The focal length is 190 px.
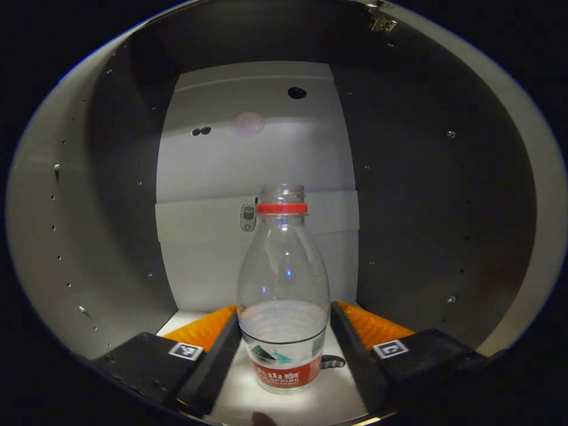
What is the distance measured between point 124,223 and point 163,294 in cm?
16.1

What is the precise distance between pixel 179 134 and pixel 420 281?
43.5cm

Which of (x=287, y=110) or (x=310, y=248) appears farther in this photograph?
(x=287, y=110)

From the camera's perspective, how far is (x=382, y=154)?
0.21m

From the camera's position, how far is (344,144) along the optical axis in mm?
317

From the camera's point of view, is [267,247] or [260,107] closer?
[267,247]

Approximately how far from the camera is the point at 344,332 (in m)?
0.09

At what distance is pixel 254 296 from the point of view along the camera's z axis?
10.3cm

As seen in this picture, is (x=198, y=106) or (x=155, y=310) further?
(x=198, y=106)

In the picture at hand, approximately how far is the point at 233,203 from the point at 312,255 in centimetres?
20.1

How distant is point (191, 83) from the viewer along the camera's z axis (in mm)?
286

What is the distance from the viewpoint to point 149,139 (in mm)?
247

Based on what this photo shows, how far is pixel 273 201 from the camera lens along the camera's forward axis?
110 millimetres

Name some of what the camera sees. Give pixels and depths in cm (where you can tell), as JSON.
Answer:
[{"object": "white shelf floor", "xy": [240, 396]}, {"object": "dark-walled cabinet", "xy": [412, 195], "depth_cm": 16.3}]

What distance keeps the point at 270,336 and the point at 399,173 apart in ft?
0.71

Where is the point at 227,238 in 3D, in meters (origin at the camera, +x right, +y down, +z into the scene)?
(-0.088, 0.044, 0.281)

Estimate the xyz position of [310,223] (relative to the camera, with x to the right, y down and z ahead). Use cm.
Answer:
(4.2, 1.8, 29.2)

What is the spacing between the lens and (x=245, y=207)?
284 mm
